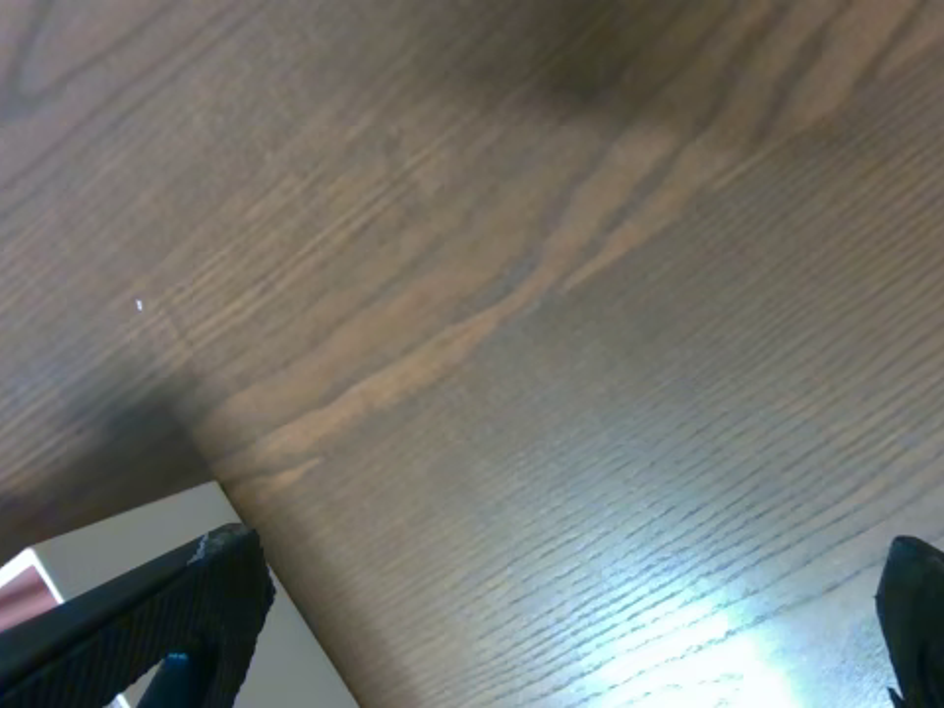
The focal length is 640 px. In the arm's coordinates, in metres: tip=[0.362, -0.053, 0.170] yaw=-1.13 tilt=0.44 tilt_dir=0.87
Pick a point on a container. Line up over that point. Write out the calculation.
Container: at (59, 571)
Spot straight below the gripper: (646, 421)
Error right in the picture ≈ -0.202 m
Error up in the picture ≈ -0.049 m
Picture right, in the arm's axes = (cos(yaw), sin(yaw)) = (cos(-1.13), sin(-1.13)) = (0.427, -0.904)
Picture up, in the arm's axes = (-sin(yaw), cos(yaw)) = (0.904, 0.427)
Move = error right × picture right + error up × picture up = -0.202 × (0.427, -0.904) + (-0.049) × (0.904, 0.427) = (-0.131, 0.162) m
Goal = tip + move = (0.362, -0.053) + (-0.131, 0.162) = (0.231, 0.109) m
Length of the move = √((-0.131)² + 0.162²) = 0.208 m
Lined up already (within 0.02 m)? 0.208 ≥ 0.02, so no
